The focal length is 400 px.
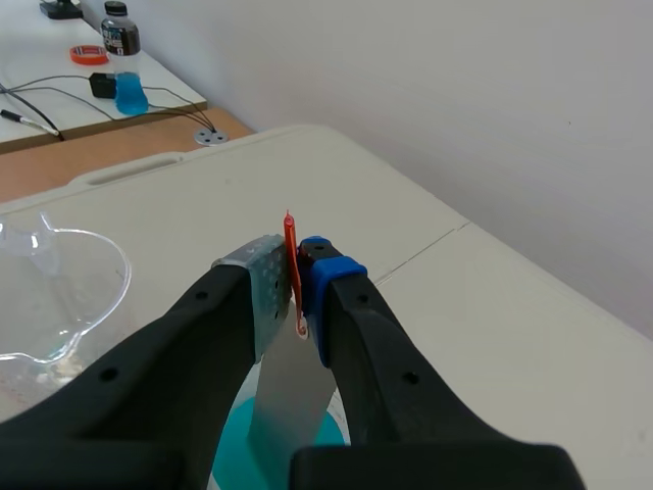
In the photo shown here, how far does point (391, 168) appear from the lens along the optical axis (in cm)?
53.2

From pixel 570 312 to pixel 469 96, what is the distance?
31.5cm

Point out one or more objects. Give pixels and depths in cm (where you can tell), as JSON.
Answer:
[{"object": "plate", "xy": [289, 403]}, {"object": "blue liquid", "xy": [237, 449], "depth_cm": 23.6}]

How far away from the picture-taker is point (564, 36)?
1.451 ft

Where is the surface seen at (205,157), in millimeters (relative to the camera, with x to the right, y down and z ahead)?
(-150, -100, 471)

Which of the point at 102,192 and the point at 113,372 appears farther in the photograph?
the point at 102,192

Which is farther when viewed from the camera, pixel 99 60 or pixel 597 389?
pixel 99 60

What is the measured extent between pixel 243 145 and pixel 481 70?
32.6 centimetres

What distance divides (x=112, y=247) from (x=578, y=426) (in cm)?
36.0

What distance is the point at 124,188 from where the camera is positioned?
0.406 m

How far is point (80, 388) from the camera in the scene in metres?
0.060

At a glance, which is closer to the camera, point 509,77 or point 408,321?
point 408,321

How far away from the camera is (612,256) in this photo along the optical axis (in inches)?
19.51

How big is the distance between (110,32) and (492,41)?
72.1 centimetres

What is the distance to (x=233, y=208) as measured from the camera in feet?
1.378

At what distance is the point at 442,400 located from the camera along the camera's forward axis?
61 millimetres

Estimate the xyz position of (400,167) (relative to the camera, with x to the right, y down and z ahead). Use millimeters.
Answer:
(115, -127, 681)

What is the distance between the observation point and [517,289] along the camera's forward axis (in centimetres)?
40.7
